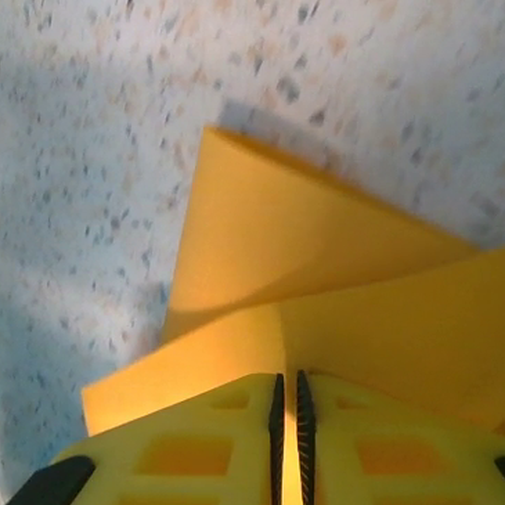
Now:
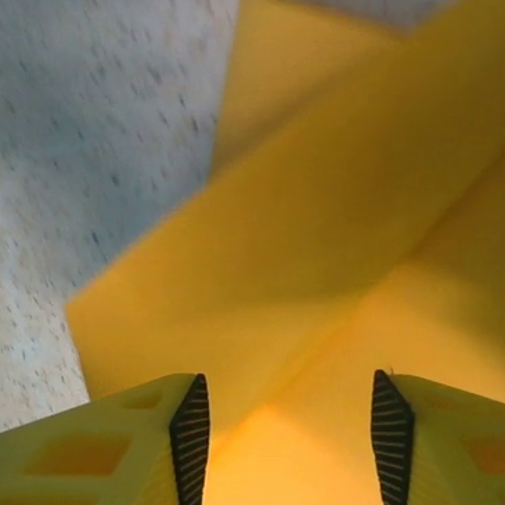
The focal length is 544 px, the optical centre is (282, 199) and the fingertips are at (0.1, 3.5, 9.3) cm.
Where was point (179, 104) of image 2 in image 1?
[140, 260]
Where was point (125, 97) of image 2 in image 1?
[75, 235]
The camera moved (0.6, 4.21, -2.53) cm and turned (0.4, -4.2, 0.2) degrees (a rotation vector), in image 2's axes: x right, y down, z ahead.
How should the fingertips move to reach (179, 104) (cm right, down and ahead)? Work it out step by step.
Same point in image 1: (140, 260)
Lens distortion: small
Without the rotation = (140, 260) rotated by (-0.4, 4.2, -0.2) degrees = (182, 263)
Parallax in y = 263 - 104 = 159 px
Pixels from centre = 263 - 199 = 64 px
Depth = (focal length * move down - pixels from centre * move ahead) / parallax = (544 * 4.21 - 64 * (-2.53)) / 159 = (2290.24 - (-161.92)) / 159 = 2452.16 / 159 = 15.4 cm
Right of the camera = (x - centre x) * depth / focal length = (179 - 282) * 15.4 / 544 = -2.9 cm
Down from the camera = (y - centre y) * depth / focal length = (104 - 199) * 15.4 / 544 = -2.7 cm
Offset = (right, down, depth) - fingertips = (-2.9, -2.7, 15.4) - (0.1, 3.5, 9.3) = (-3.0, -6.2, 6.1) cm
Between the fingers? no
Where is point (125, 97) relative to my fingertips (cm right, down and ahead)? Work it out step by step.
Same point in image 1: (75, 235)
Lens distortion: small
Without the rotation = (75, 235) rotated by (-0.4, 4.2, -0.2) degrees = (120, 239)
Parallax in y = 239 - 97 = 142 px
Pixels from centre = 239 - 199 = 40 px
Depth = (focal length * move down - pixels from centre * move ahead) / parallax = (544 * 4.21 - 40 * (-2.53)) / 142 = (2290.24 - (-101.2)) / 142 = 2391.44 / 142 = 16.8 cm
Right of the camera = (x - centre x) * depth / focal length = (125 - 282) * 16.8 / 544 = -4.8 cm
Down from the camera = (y - centre y) * depth / focal length = (97 - 199) * 16.8 / 544 = -3.2 cm
Offset = (right, down, depth) - fingertips = (-4.8, -3.2, 16.8) - (0.1, 3.5, 9.3) = (-4.9, -6.7, 7.5) cm
Between the fingers? no
